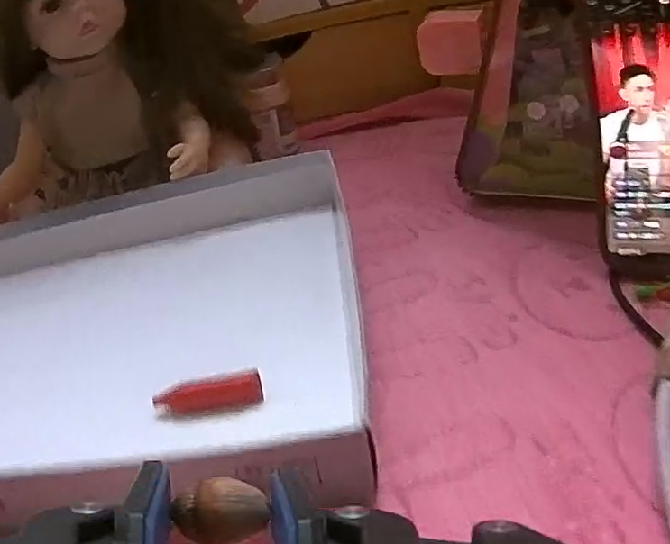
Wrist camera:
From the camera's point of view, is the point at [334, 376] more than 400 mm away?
No
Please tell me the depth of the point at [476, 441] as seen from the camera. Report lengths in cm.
The camera is 22.9 cm from the point at [476, 441].
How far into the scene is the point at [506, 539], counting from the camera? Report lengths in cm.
It's 8.7 cm away.
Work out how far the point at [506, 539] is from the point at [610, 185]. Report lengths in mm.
About 232 mm.
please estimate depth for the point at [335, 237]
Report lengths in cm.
Its depth is about 36.4 cm.
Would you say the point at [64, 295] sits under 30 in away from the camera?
Yes
